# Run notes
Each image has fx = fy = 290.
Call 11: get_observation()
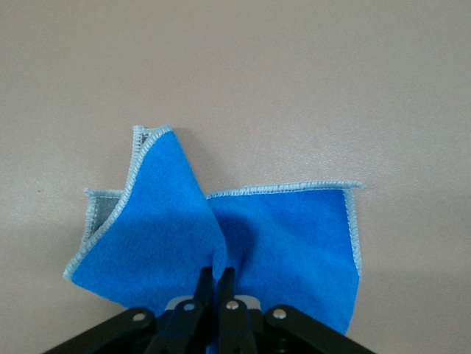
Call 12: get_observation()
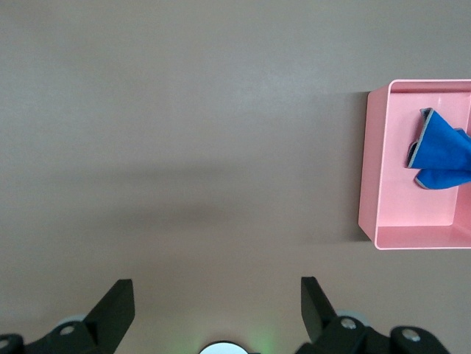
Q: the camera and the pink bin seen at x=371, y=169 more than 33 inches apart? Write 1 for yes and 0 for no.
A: 0
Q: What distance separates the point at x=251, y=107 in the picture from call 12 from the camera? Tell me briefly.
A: It's 23.7 inches away.
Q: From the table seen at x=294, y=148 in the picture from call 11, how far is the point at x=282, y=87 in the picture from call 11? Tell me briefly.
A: Looks like 1.7 inches.
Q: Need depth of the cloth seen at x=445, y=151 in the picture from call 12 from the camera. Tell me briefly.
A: Approximately 22.1 inches.
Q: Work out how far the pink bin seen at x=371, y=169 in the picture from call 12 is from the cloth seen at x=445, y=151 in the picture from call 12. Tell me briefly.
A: Estimated: 5.8 inches.
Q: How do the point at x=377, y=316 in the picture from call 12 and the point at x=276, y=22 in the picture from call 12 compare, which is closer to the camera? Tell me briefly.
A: It's the point at x=276, y=22 in the picture from call 12.
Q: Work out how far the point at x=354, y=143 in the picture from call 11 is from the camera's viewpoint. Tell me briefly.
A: I'd estimate 7.7 inches.
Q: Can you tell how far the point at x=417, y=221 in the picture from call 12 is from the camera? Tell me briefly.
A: Estimated at 25.6 inches.
